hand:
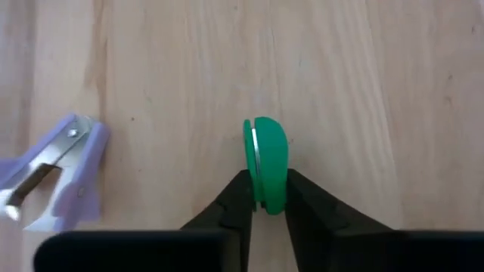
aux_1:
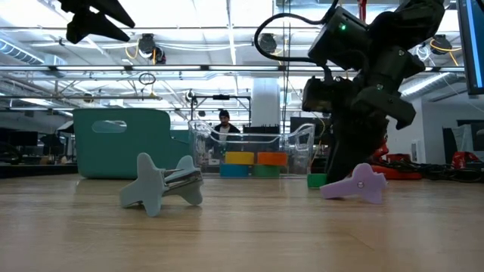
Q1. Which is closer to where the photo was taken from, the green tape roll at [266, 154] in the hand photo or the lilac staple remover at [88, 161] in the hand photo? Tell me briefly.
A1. Pretty sure it's the green tape roll.

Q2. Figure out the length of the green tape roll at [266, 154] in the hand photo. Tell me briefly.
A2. Roughly 0.038 m.

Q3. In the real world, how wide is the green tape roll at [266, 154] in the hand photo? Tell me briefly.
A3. Around 0.016 m across.

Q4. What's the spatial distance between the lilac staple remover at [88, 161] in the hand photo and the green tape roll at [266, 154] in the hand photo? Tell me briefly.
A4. Looks like 0.086 m.

